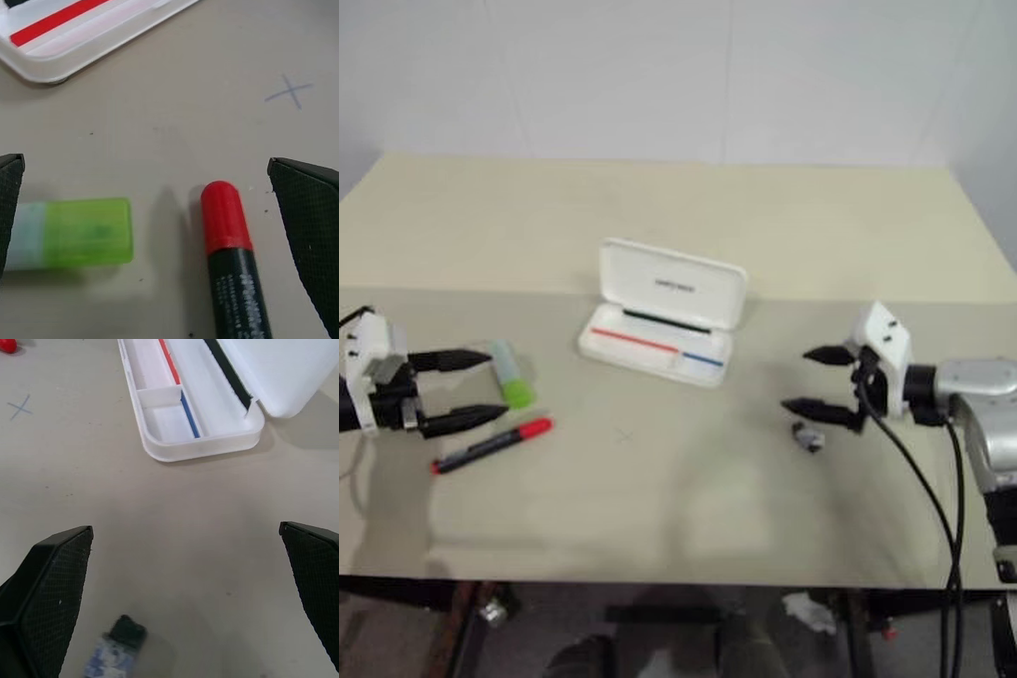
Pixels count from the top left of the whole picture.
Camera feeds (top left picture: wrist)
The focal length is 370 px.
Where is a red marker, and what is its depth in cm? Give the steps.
Location: (235, 279)
Edge pixels: (209, 279), (257, 272)
Span in the image = √((257 − 209)² + (279 − 272)²) = 49 px
Actual span ≈ 1.7 cm
Depth = focal length × actual span / span in the image = 370 × 1.7 / 49 = 12.8 cm
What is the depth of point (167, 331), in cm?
12.8
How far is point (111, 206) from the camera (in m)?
0.143
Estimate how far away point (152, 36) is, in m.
0.234
